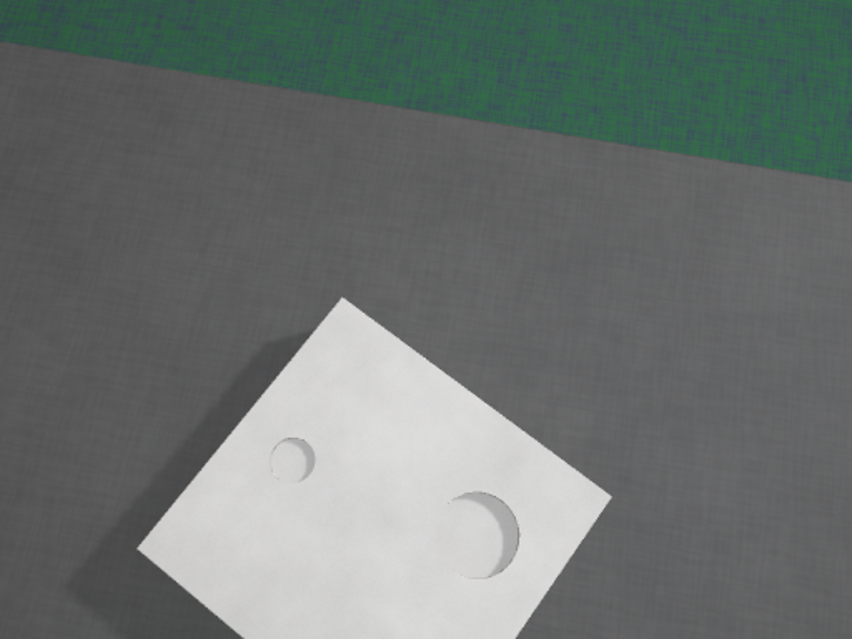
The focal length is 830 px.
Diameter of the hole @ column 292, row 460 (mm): 23 mm
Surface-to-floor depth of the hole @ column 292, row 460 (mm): 5 mm
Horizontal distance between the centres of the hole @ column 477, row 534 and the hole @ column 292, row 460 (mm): 97 mm
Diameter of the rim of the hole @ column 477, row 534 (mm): 41 mm
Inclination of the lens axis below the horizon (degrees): 75 deg
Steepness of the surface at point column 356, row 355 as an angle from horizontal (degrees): 0 deg
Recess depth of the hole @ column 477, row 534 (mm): 8 mm
